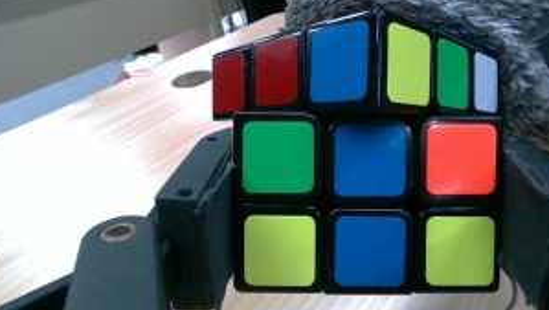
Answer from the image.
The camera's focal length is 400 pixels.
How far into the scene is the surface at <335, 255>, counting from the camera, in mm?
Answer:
88
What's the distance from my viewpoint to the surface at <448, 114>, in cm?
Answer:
8.5
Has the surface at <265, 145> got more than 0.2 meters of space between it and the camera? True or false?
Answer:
false
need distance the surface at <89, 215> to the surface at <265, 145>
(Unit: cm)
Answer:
24.5
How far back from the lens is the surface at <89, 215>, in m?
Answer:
0.294
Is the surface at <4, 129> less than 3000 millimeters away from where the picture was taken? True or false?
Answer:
true
